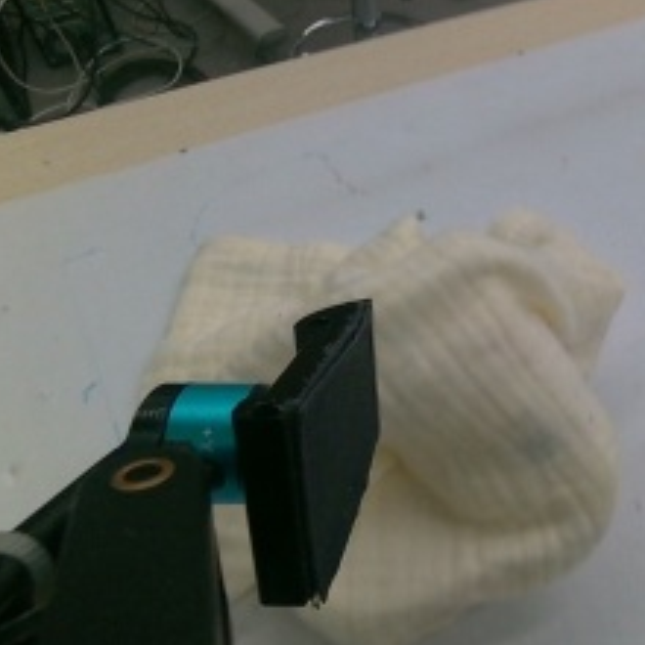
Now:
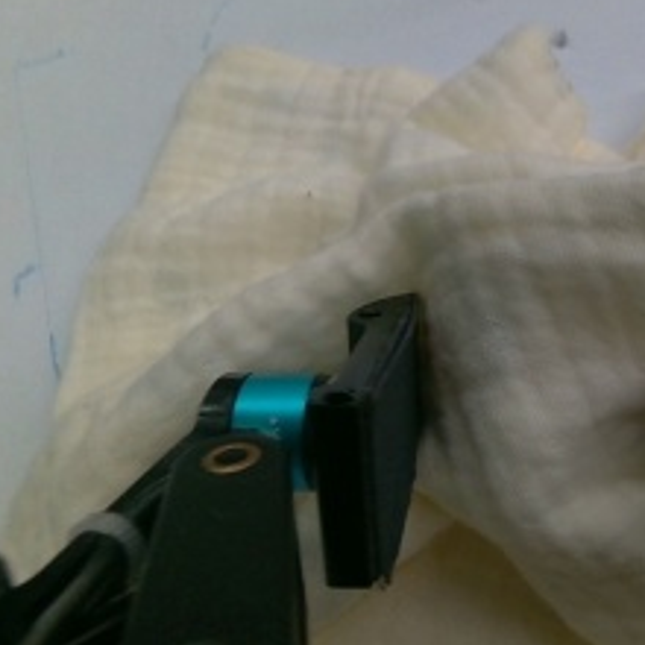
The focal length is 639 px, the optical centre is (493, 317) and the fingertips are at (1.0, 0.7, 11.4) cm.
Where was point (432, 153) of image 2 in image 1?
[356, 274]
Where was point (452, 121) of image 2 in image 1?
[365, 264]
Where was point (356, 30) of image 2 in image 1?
[294, 221]
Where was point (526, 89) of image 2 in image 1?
[403, 248]
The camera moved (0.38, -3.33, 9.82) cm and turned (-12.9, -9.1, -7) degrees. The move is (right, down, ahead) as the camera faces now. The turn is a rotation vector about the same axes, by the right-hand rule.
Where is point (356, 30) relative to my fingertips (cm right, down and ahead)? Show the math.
In image 1: (294, 221)
Lens distortion: small
Corrected for the turn = (294, 221) rotated by (12.9, 9.1, 7) degrees = (414, 54)
Disparity in x = 414 - 356 = 58 px
Pixels from centre = 414 - 493 = -79 px
Depth = (focal length × move right - pixels from centre × move ahead) / disparity = (639 × 0.38 - (-79) × 9.82) / 58 = (242.82 - (-775.78)) / 58 = 1018.6 / 58 = 17.6 cm
Right of the camera = (x - centre x) × depth / focal length = (356 - 493) × 17.6 / 639 = -3.8 cm
Down from the camera = (y - centre y) × depth / focal length = (30 - 317) × 17.6 / 639 = -7.9 cm
Offset = (right, down, depth) - fingertips = (-3.8, -7.9, 17.6) - (1.0, 0.7, 11.4) = (-4.8, -8.6, 6.2) cm
Would closing now pinch that exact spot? no
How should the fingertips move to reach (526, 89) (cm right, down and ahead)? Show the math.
In image 1: (403, 248)
Lens distortion: small
Corrected for the turn = (403, 248) rotated by (12.9, 9.1, 7) degrees = (522, 93)
Disparity in x = 522 - 526 = -4 px, too small to triangulate
Estimated depth ≈ 15.1 cm
Right of the camera = (x - centre x) × depth / focal length = (526 - 493) × 15.1 / 639 = 0.8 cm
Down from the camera = (y - centre y) × depth / focal length = (89 - 317) × 15.1 / 639 = -5.4 cm
Offset = (right, down, depth) - fingertips = (0.8, -5.4, 15.1) - (1.0, 0.7, 11.4) = (-0.2, -6.1, 3.7) cm
Would closing now pinch that exact spot? no
